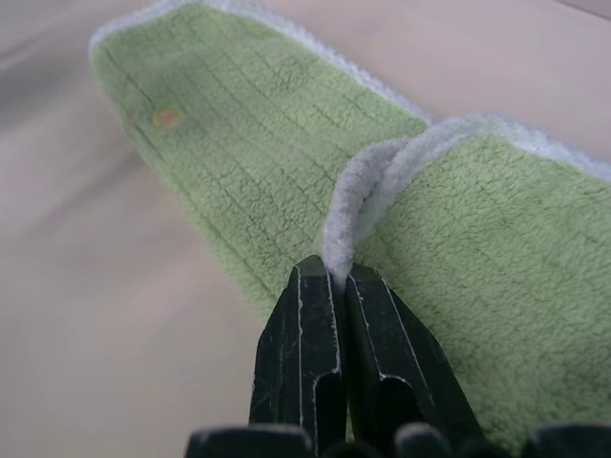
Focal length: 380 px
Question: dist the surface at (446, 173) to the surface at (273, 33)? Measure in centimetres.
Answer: 12.8 cm

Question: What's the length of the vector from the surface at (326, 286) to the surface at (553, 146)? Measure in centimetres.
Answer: 8.6 cm

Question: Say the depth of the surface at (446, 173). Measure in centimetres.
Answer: 11.0 cm

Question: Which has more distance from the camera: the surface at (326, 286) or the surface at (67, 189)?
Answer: the surface at (67, 189)

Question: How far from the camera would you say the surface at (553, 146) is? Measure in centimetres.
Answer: 11.1 cm

